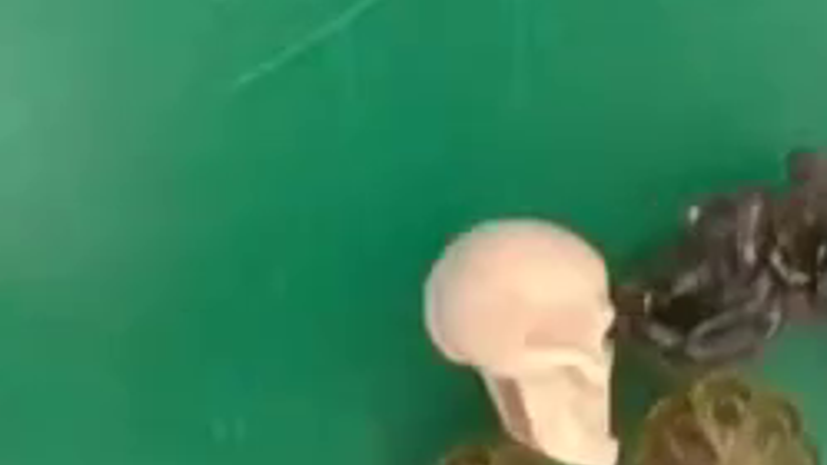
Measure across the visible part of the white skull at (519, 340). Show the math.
Actual span ≈ 2.4 cm
Opposite edges: (517, 220), (522, 443)
Apparent span = √((522 − 517)² + (443 − 220)²) = 223 px
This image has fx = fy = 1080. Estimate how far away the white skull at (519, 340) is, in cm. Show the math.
Distance = focal length × actual span ÷ apparent span = 1080 × 2.4 ÷ 223 = 11.6 cm
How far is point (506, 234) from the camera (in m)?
0.118
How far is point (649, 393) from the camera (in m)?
0.132
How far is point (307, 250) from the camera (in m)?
0.130
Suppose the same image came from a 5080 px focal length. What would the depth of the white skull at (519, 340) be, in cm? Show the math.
Distance = focal length × actual span ÷ apparent span = 5080 × 2.4 ÷ 223 = 54.7 cm
